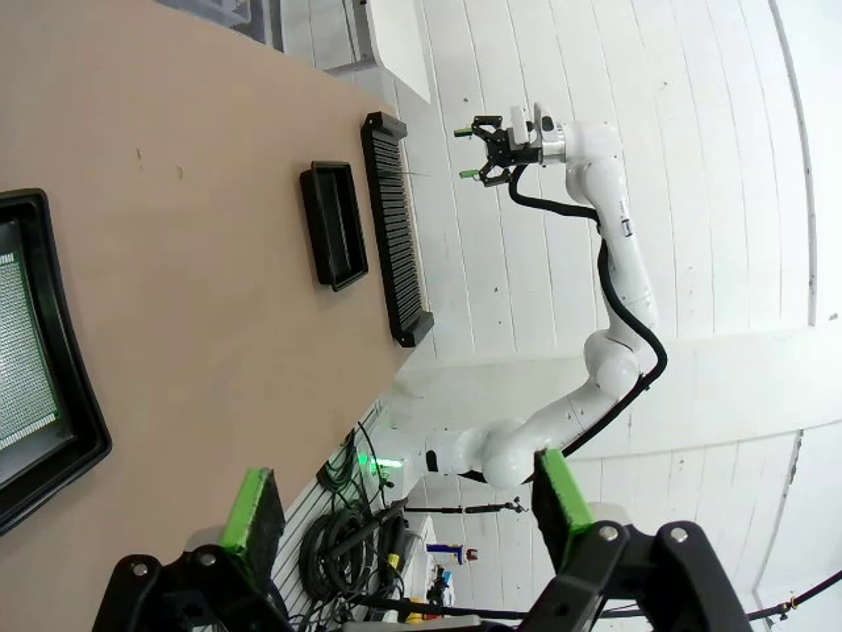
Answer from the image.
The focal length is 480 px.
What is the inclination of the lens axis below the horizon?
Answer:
Roughly 16°.
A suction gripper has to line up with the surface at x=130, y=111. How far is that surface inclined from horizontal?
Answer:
Roughly 0°.
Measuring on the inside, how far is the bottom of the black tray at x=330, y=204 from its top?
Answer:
Roughly 2.6 cm.
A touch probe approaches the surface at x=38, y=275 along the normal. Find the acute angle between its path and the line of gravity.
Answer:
Roughly 80°.
